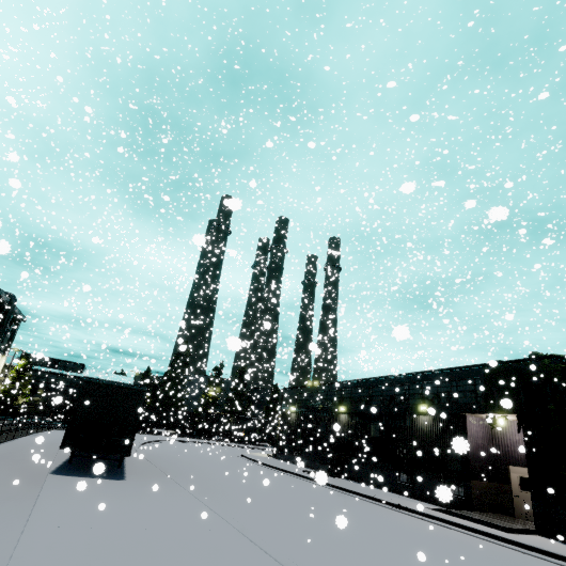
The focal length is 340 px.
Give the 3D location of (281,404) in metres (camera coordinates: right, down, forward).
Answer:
(-0.27, 14.92, 40.82)

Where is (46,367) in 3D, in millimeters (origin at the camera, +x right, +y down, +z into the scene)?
(-44678, 16292, 61593)

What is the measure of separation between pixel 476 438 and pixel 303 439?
18.6 metres

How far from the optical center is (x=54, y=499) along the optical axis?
9.12m

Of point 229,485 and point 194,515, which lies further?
point 229,485

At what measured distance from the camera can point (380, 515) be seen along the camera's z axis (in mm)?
15784

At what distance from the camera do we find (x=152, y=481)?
13986mm

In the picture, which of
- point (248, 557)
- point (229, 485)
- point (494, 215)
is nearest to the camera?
point (494, 215)

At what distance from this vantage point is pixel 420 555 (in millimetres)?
4475

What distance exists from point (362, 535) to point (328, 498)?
743 centimetres

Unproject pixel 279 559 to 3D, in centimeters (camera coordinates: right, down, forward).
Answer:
(-9, 609, 721)

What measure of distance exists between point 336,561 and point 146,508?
219 inches

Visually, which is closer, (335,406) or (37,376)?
(335,406)

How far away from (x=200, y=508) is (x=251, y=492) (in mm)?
6652

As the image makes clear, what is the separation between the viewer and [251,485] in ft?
61.3

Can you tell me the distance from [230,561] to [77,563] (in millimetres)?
2892

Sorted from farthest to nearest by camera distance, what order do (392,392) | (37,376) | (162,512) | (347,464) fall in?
1. (37,376)
2. (347,464)
3. (392,392)
4. (162,512)

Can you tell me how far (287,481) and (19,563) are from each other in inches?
803

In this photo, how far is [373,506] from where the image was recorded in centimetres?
1783

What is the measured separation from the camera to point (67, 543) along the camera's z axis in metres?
6.34

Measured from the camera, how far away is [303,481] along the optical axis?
24215mm

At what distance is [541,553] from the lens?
1254 centimetres

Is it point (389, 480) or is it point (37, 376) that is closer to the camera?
point (389, 480)
